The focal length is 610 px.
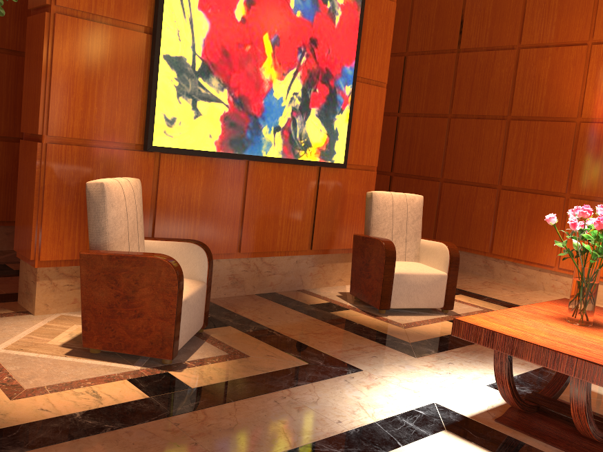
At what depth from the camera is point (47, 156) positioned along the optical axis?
3817mm

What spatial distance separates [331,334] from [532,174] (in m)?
3.71

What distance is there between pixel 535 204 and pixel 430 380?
3.89 meters

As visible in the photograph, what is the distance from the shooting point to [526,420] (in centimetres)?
307

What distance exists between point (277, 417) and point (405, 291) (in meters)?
2.36

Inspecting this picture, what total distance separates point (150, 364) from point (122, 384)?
322 mm

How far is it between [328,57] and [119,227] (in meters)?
2.57

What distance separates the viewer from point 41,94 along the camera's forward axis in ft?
12.4

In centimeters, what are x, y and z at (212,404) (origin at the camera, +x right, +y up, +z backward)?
(-42, -85, -291)

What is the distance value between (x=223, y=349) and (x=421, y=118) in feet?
16.8

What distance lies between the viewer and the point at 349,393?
3233 mm

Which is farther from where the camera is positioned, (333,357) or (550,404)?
(333,357)

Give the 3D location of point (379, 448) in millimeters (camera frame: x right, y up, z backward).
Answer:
(334, -959, -2663)

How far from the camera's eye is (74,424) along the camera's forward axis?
257 centimetres

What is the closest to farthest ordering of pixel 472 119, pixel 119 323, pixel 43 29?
pixel 119 323, pixel 43 29, pixel 472 119

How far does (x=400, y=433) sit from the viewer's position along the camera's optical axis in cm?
283

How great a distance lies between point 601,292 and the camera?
6.33 meters

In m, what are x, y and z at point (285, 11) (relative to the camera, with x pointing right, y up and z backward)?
(-0.13, 1.70, -4.80)

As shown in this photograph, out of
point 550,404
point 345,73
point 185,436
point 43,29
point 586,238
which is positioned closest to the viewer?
point 185,436

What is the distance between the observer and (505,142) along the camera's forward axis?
23.2 ft

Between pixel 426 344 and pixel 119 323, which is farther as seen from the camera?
pixel 426 344

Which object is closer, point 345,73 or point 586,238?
point 586,238

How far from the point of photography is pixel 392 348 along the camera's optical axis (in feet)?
13.4
